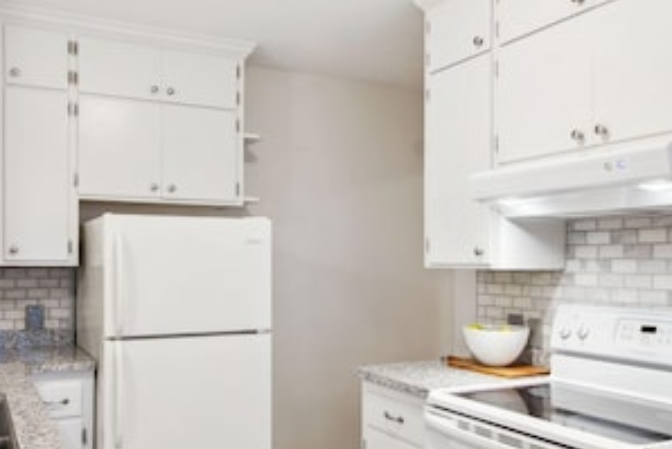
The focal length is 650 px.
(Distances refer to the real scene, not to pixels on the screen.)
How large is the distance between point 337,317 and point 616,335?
1.98 metres

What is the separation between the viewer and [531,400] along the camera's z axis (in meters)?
2.12

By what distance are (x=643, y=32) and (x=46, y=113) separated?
2.40 metres

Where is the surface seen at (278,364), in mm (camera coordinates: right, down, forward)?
(-349, 822, 3744)

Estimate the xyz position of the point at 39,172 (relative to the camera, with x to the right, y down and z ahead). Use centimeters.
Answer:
(-137, -24, 287)

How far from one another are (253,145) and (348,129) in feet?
2.17

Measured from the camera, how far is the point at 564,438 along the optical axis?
167 cm

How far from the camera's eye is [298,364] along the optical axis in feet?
12.5

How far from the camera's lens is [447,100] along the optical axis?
2.72 metres

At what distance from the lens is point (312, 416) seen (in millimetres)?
3844

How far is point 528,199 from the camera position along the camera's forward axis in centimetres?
231

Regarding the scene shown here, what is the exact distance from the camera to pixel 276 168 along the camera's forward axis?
3.82 metres

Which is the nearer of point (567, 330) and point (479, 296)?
point (567, 330)

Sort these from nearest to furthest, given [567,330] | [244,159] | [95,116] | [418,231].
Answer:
[567,330] < [95,116] < [244,159] < [418,231]

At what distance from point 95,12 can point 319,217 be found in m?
1.72

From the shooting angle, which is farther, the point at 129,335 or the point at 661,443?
the point at 129,335

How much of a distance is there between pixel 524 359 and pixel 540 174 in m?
0.98

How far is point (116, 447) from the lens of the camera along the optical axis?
8.36 feet

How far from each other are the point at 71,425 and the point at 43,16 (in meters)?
1.82

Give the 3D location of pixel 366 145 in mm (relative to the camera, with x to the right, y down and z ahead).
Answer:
(175, -495, 4165)

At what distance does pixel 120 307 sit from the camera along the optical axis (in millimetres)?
2571

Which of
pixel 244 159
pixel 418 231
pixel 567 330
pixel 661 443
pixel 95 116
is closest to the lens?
pixel 661 443

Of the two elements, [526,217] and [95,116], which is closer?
[526,217]
